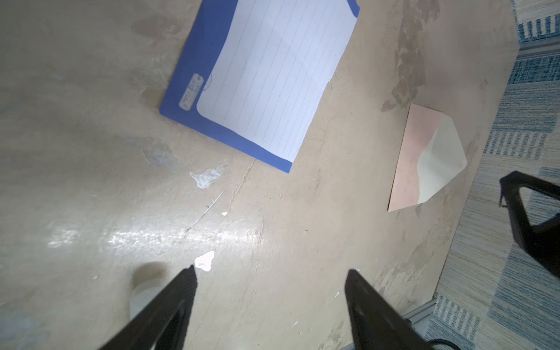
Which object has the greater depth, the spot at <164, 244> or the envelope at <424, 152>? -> The envelope at <424, 152>.
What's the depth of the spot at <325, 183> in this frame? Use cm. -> Approx. 23.0 centimetres.
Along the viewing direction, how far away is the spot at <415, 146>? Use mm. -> Approx. 325 millimetres.
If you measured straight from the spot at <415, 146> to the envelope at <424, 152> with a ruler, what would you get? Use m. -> Approx. 0.038 metres.
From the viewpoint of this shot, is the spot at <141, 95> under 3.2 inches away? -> No.
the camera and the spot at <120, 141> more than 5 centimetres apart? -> Yes.
